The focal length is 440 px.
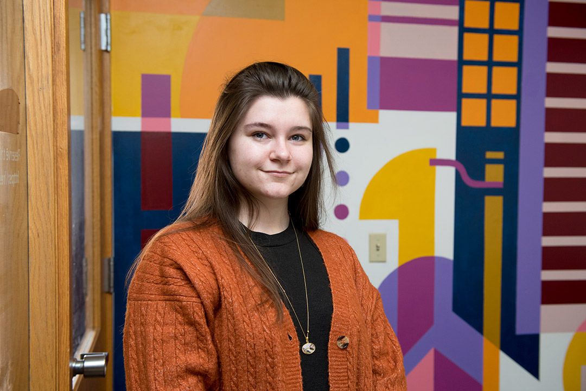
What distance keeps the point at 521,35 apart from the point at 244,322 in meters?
1.65

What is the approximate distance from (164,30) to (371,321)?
1.22 meters

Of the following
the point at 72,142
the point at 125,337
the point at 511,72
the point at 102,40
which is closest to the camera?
the point at 125,337

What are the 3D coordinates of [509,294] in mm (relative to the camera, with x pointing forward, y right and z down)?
(1834, 904, 411)

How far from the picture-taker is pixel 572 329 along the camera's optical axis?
6.18ft

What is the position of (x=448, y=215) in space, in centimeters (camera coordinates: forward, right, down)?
(179, 64, 8)

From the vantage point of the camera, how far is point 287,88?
1.04m

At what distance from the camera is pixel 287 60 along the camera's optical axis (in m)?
1.67

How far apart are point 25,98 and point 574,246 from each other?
6.67ft

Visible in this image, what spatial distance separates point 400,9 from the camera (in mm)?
1737

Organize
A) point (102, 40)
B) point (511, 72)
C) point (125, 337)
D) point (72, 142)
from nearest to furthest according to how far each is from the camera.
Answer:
point (125, 337)
point (72, 142)
point (102, 40)
point (511, 72)

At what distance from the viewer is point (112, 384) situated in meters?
1.58

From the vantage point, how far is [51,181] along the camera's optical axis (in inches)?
30.5

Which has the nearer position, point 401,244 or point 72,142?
point 72,142

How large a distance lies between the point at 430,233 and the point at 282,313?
102 cm

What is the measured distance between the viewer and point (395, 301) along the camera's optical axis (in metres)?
1.77

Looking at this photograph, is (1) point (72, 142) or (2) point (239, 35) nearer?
(1) point (72, 142)

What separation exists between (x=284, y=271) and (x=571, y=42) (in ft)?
5.42

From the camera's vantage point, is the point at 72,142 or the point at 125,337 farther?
the point at 72,142

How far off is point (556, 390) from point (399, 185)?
44.2 inches

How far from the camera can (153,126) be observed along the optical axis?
5.24 ft

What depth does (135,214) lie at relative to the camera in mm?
1606

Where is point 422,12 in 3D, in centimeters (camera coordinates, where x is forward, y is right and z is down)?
(175, 52, -73)
